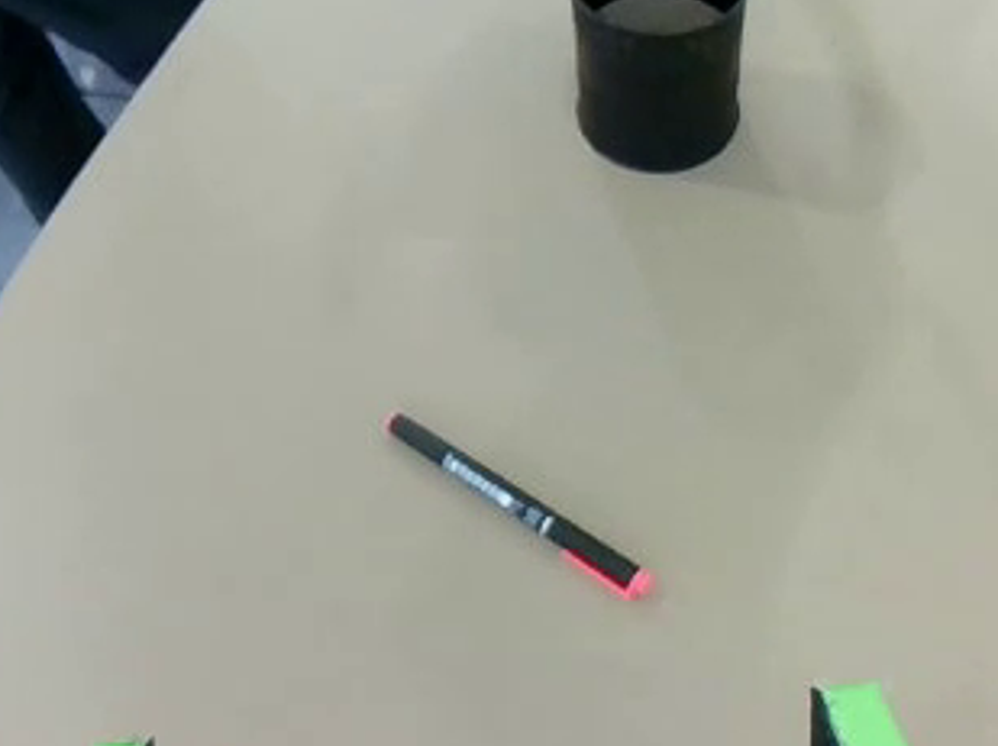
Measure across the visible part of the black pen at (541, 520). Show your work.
Actual size ≈ 13.4 cm
Opposite edges: (389, 420), (645, 590)
Apparent size = √((645 - 389)² + (590 - 420)²) = 307 px
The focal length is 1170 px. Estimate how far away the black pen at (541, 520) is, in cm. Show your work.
Depth = focal length · actual size / apparent size = 1170 · 13.4 / 307 = 51.1 cm
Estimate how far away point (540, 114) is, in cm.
58.6
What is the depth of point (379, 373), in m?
0.54
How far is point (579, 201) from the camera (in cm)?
56.0
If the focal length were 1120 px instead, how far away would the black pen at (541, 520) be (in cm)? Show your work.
Depth = focal length · actual size / apparent size = 1120 · 13.4 / 307 = 48.9 cm
